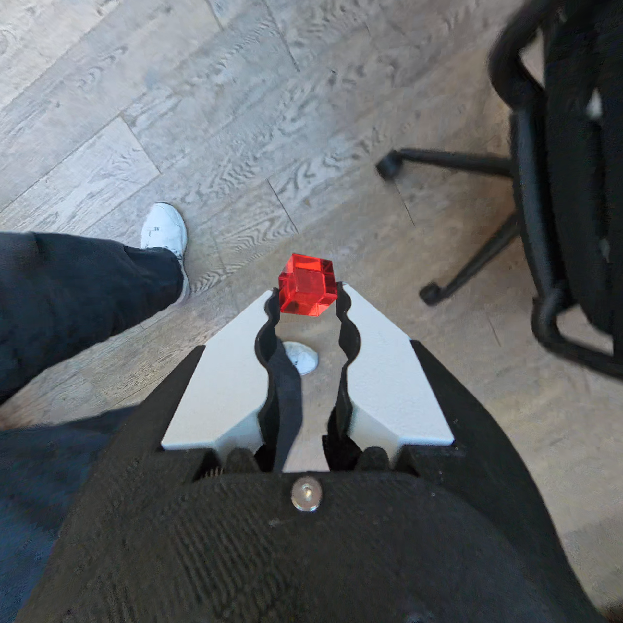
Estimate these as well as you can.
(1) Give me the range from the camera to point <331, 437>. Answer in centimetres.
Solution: I'd say 91.5cm.
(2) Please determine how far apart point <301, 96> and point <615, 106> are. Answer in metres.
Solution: About 0.631m.
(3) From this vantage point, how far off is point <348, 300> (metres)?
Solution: Roughly 0.120m.
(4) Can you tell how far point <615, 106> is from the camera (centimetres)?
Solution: The camera is 26.6cm from point <615, 106>.
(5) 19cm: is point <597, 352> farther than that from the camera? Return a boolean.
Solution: true
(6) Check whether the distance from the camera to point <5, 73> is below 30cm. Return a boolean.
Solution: false
